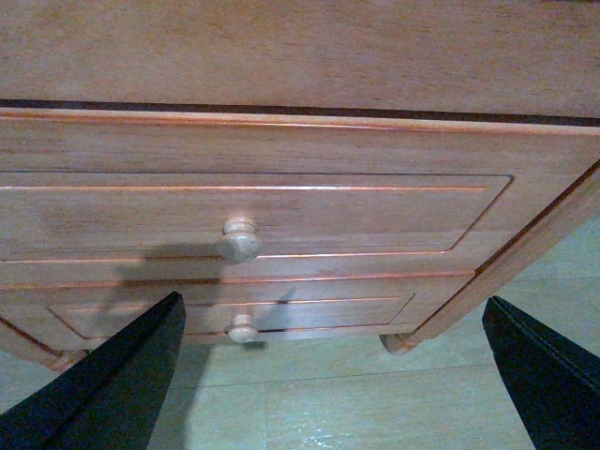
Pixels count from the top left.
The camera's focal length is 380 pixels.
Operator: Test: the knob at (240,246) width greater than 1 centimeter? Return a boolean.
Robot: True
